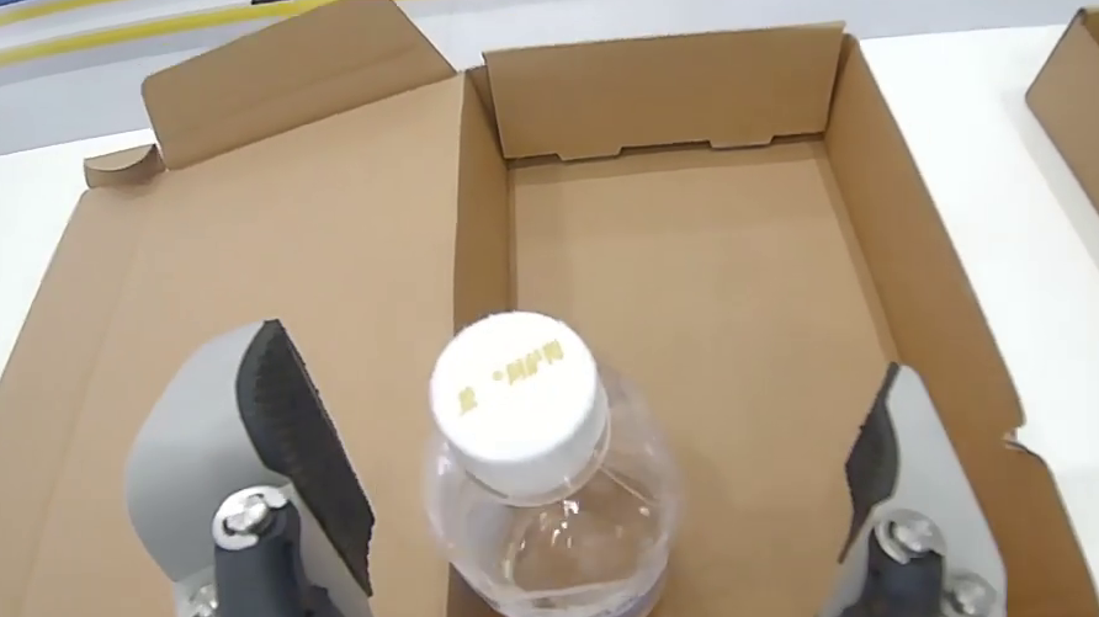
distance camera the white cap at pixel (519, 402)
9.9 cm
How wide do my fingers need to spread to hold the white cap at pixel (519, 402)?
2.9 cm
